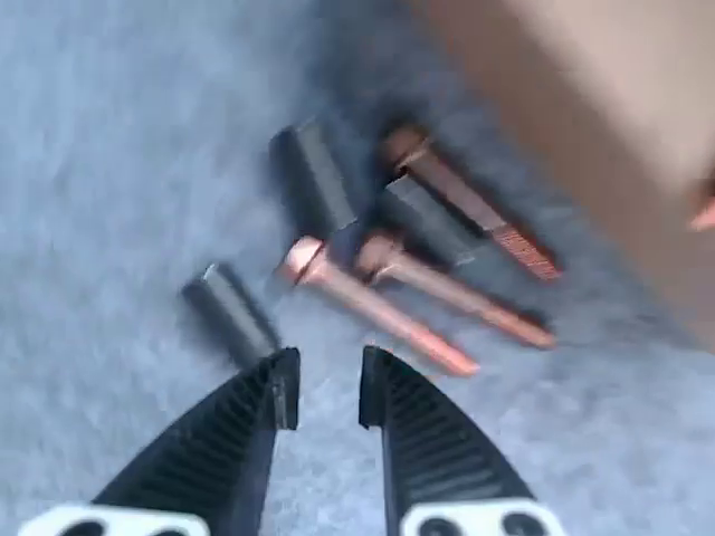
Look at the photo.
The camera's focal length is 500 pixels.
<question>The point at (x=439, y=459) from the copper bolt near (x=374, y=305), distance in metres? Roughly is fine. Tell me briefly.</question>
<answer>About 0.09m, straight-line.</answer>
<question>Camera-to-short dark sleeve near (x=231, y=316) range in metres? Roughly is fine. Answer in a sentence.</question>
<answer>I'd say 0.17m.</answer>
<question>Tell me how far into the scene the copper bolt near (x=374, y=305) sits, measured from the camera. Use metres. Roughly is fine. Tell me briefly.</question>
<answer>About 0.17m.</answer>
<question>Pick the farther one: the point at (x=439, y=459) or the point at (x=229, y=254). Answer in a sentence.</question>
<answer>The point at (x=229, y=254) is the more distant one.</answer>
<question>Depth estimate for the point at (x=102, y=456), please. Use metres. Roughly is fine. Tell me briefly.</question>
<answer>Maybe 0.18m.</answer>
